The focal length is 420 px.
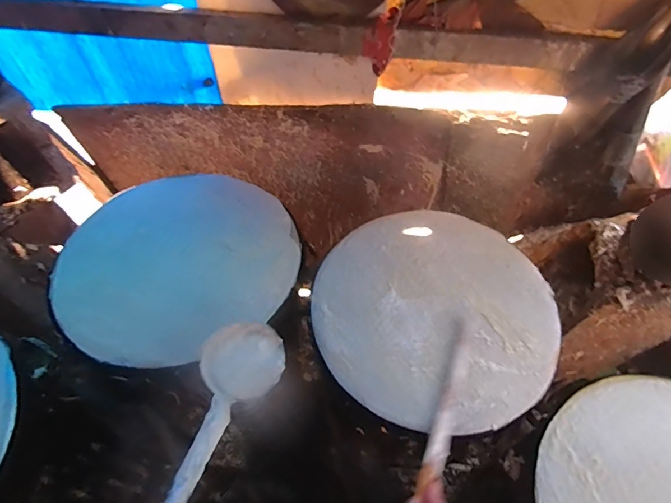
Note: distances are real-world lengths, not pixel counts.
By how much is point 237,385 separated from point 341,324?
6.67 inches

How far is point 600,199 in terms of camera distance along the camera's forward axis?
929 millimetres

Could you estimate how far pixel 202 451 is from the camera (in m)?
0.455

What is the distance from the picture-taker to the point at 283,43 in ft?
2.365

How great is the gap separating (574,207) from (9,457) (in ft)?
3.687

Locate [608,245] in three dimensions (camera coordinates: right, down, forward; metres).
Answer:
(0.518, -0.011, 0.758)

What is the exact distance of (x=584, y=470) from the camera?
1.640 ft

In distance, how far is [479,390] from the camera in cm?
56.0

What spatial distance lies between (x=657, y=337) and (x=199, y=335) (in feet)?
2.790

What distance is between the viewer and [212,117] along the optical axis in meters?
0.909

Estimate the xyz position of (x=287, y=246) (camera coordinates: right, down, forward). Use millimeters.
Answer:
(-80, -9, 722)

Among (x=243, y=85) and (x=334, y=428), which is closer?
(x=243, y=85)

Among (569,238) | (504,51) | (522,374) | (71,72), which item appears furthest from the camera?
(71,72)

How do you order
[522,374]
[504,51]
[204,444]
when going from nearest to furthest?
[204,444] → [522,374] → [504,51]

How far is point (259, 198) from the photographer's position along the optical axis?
77.6cm

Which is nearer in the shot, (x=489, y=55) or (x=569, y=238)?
(x=489, y=55)

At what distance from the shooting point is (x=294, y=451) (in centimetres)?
111.6

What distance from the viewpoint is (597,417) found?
54.2cm

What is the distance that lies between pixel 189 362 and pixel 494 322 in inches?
17.53

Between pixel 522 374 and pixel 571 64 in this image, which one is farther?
pixel 571 64

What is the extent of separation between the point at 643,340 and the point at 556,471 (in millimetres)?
462

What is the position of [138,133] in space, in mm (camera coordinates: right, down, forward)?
(-437, -265, 970)

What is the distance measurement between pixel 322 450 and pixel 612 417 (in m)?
0.756
